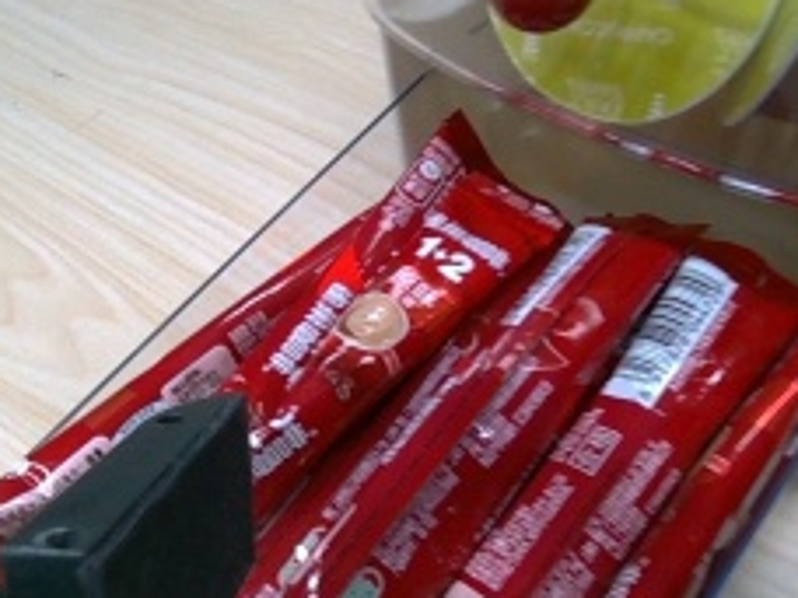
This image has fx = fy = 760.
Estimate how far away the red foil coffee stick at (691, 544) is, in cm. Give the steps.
Real span ≈ 1.1 cm
Opposite edges: (658, 522), (719, 564)
Span in pixels = √((719 - 658)² + (564 - 522)²) = 74 px
Distance = focal length · real span / span in pixels = 760 · 1.1 / 74 = 11.3 cm
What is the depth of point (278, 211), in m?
0.287
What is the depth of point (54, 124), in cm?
33.1
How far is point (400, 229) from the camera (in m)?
0.171
